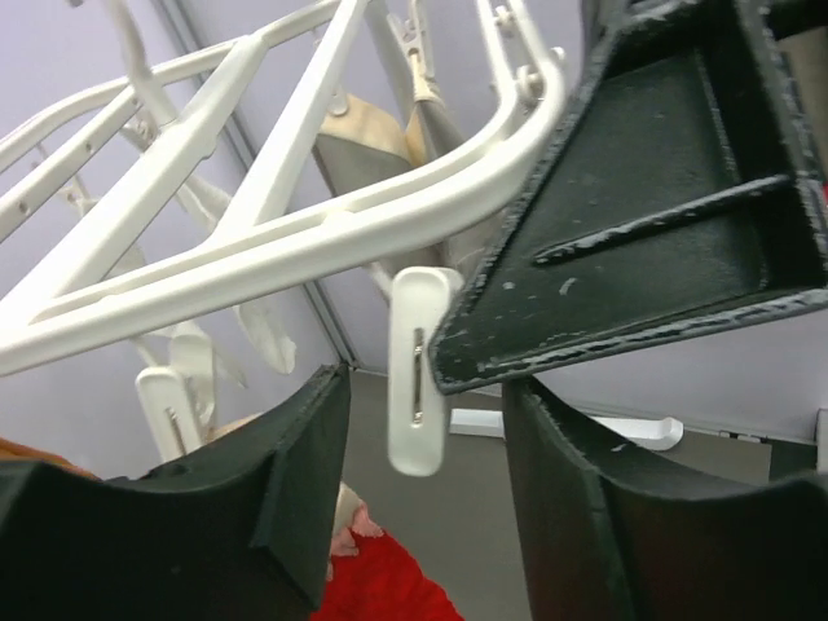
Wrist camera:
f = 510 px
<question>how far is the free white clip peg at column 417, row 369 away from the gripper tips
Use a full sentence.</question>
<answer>The separation between the fingertips and the free white clip peg at column 417, row 369 measures 3 centimetres.</answer>
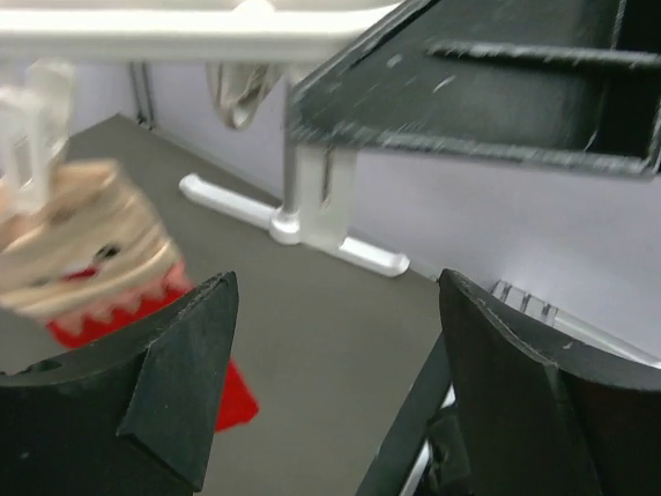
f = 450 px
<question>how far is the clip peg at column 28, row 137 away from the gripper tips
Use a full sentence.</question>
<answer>The separation between the fingertips and the clip peg at column 28, row 137 measures 11 centimetres.</answer>
